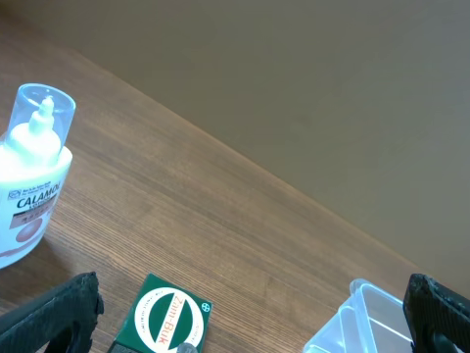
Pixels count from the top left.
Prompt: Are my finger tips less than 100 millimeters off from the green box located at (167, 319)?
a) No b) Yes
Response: a

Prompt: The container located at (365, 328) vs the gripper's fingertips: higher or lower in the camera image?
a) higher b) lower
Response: b

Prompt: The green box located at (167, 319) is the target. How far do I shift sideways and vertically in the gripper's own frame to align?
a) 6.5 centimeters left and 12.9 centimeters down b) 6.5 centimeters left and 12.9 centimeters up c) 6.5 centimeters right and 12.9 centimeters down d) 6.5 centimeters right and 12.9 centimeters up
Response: a

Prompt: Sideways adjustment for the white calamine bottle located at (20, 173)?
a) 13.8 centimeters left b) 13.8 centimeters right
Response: a

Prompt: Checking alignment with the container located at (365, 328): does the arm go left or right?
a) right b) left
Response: a

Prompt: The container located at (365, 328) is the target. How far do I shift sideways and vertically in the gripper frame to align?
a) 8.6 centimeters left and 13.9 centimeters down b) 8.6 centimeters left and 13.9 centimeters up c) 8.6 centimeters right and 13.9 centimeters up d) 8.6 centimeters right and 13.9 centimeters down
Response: d

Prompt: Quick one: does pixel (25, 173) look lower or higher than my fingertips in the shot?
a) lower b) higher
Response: b

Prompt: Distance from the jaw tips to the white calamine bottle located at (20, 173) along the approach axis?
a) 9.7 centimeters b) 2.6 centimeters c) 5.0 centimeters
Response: a

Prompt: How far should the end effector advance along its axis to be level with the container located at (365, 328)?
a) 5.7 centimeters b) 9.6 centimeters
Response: b

